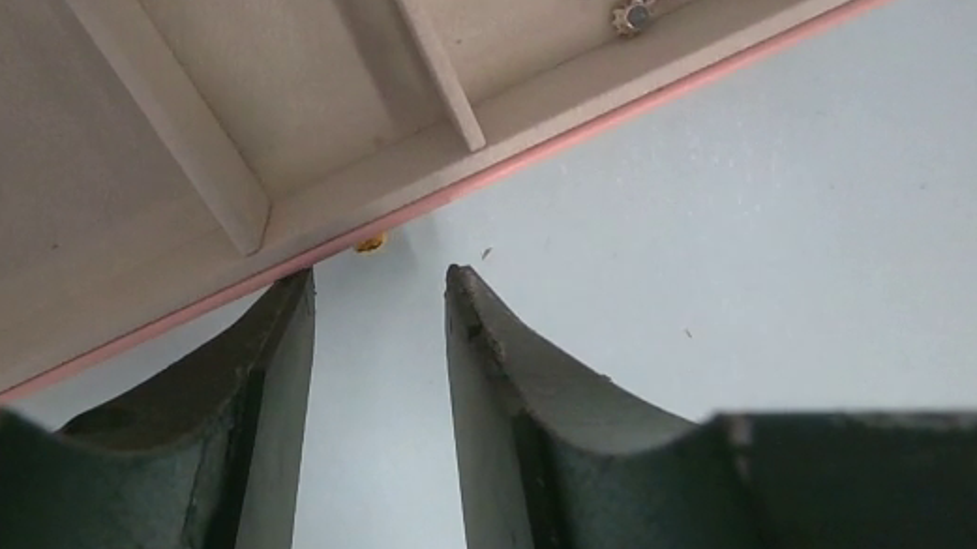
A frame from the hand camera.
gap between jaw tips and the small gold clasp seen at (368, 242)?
10 millimetres
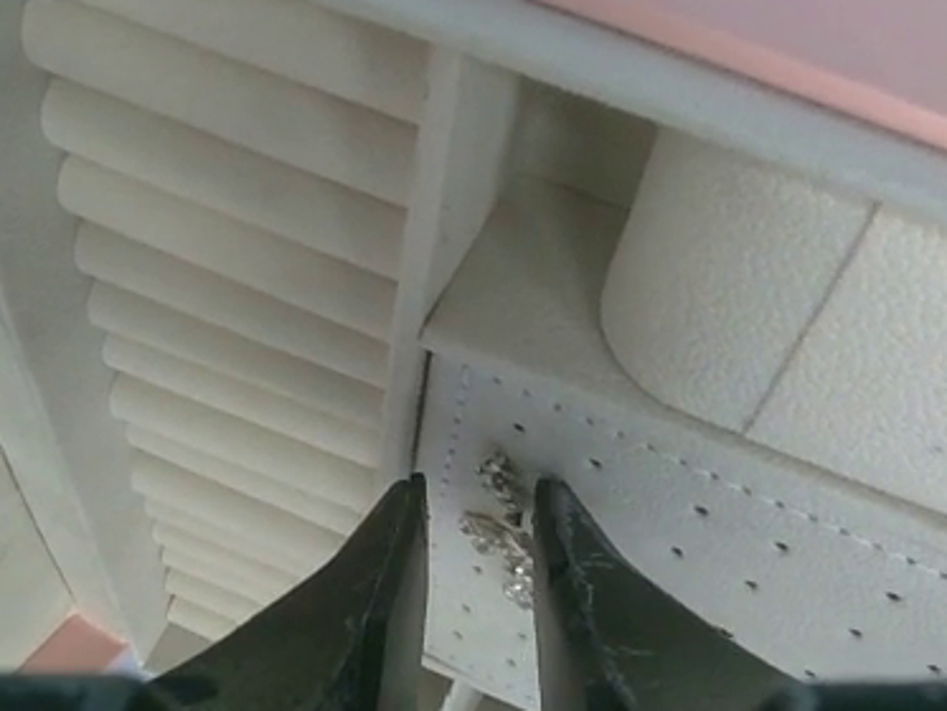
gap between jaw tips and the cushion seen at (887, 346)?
67 millimetres
